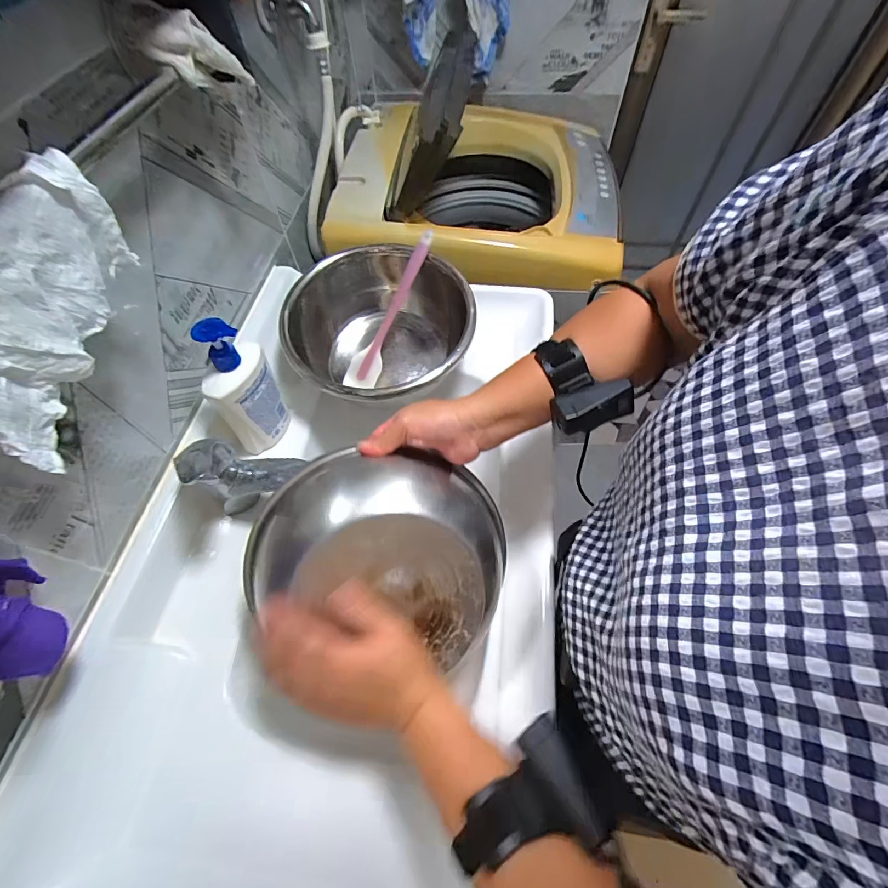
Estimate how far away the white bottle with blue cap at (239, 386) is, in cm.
51.8
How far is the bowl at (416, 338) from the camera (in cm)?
62.4
